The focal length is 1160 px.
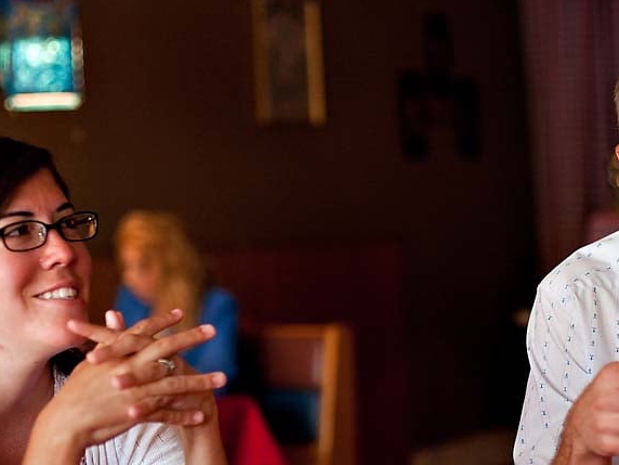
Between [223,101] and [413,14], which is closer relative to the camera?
[223,101]

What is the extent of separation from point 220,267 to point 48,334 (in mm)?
3130

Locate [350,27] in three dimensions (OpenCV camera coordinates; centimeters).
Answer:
(18, -91, 521)

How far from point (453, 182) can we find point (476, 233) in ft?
1.01

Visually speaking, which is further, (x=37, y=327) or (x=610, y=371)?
(x=37, y=327)

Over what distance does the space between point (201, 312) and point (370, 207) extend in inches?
59.5

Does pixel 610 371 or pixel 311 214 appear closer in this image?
pixel 610 371

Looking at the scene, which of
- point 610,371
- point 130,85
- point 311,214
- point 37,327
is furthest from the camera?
point 311,214

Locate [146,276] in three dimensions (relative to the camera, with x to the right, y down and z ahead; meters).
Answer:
(-0.54, 0.15, 3.87)

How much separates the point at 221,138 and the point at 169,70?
367 millimetres

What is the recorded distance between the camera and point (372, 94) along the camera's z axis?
5.30m

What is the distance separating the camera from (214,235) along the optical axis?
4561mm

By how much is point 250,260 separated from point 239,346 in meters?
0.62

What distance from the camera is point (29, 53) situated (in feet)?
10.3

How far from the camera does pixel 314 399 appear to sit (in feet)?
12.8

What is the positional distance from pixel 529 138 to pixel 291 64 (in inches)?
66.4

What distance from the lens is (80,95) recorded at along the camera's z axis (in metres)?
4.00

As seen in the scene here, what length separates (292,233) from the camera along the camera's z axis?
4.93 m

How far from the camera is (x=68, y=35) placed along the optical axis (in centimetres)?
316

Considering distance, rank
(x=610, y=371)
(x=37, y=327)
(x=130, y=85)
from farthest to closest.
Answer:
(x=130, y=85), (x=37, y=327), (x=610, y=371)

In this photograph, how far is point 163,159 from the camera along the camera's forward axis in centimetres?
437

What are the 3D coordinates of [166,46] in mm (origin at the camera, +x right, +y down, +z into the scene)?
(-539, -700, 4405)

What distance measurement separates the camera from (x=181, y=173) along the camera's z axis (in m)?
4.44
